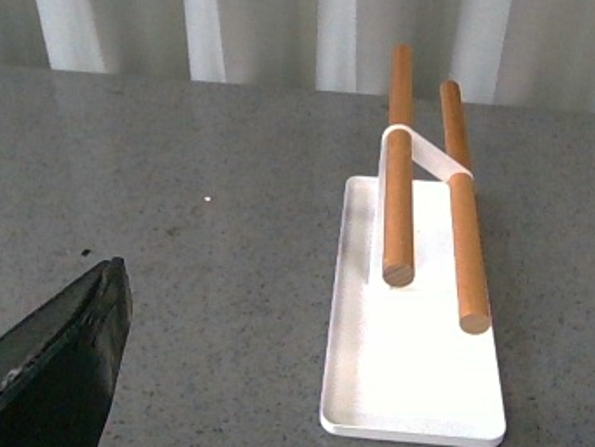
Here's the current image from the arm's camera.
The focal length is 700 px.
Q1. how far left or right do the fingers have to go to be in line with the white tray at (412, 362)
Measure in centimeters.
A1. Right 3.7 centimeters.

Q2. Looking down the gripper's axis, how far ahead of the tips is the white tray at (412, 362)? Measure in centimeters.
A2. 23.5 centimeters.

